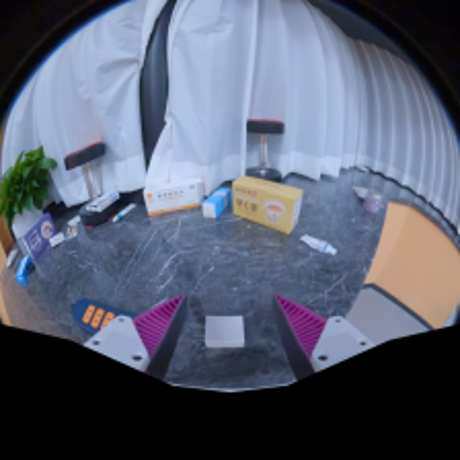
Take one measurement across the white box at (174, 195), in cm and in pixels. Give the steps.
Real size ≈ 7.6 cm
Opposite edges: (172, 183), (177, 208)
Size in the image = √((177 − 172)² + (208 − 183)²) = 25 px
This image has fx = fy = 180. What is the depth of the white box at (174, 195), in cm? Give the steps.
Depth = focal length × real size / size in the image = 180 × 7.6 / 25 = 54.7 cm
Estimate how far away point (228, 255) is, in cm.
37.5
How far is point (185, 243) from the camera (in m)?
0.411
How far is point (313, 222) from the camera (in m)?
0.477
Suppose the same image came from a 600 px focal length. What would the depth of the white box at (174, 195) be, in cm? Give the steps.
Depth = focal length × real size / size in the image = 600 × 7.6 / 25 = 182.4 cm
